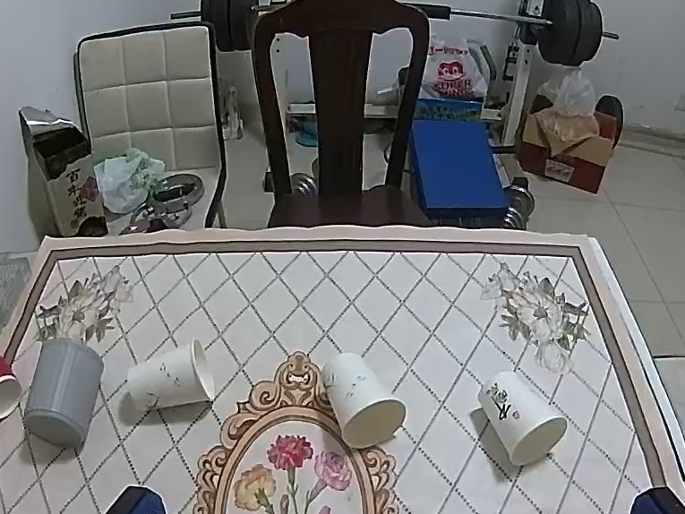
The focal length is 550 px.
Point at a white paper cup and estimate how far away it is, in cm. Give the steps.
Location: (369, 414)
Opposite edges: (323, 366), (388, 437)
Size in the image = √((388 - 323)² + (437 - 366)²) = 96 px
Real size ≈ 10.3 cm
Depth = focal length × real size / size in the image = 550 × 10.3 / 96 = 59.0 cm
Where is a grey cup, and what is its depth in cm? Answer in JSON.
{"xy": [61, 402], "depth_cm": 51.0}
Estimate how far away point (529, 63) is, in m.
2.033
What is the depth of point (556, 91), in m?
2.035
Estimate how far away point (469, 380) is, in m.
0.657
